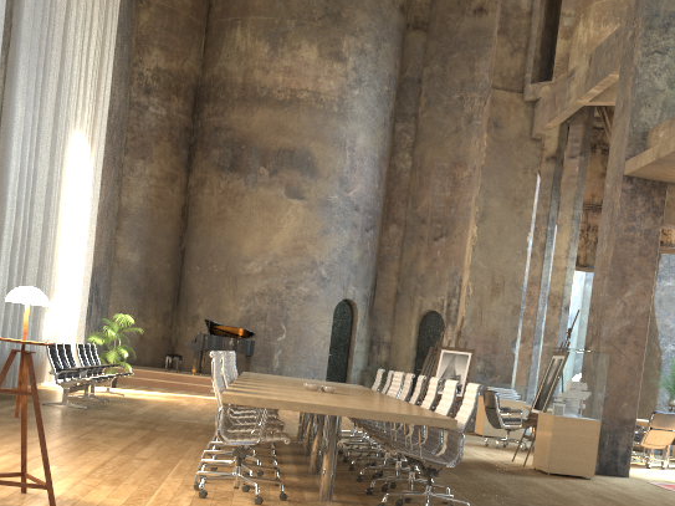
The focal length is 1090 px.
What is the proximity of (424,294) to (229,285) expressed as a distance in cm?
491

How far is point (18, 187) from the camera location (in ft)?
52.6

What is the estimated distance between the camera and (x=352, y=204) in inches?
1096

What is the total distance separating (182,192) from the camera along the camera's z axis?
93.9 ft

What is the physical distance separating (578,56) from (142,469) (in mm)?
12399

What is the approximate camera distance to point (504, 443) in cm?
1712

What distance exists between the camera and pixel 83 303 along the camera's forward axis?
22367 millimetres

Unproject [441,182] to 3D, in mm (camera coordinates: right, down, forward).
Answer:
(2667, -1778, 28288)

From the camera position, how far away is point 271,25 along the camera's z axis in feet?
90.8

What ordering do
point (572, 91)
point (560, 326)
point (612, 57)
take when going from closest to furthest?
point (612, 57) → point (572, 91) → point (560, 326)

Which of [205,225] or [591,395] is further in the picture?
[591,395]

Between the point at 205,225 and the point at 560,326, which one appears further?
the point at 205,225

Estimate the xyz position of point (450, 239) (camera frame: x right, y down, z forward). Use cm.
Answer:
(286, -34, 2787)

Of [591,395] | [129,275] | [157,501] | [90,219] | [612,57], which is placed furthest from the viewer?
[591,395]

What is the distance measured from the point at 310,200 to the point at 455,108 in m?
4.48

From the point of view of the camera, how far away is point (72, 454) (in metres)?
9.47

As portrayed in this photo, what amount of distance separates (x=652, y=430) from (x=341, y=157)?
44.6 feet

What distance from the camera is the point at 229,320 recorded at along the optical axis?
1067 inches

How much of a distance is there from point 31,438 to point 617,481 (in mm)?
6792

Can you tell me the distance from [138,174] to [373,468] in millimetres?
18738

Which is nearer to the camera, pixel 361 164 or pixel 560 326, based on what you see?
pixel 560 326

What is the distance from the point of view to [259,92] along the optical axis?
90.5ft

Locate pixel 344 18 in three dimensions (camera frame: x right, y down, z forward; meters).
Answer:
(0.24, -5.58, 27.82)
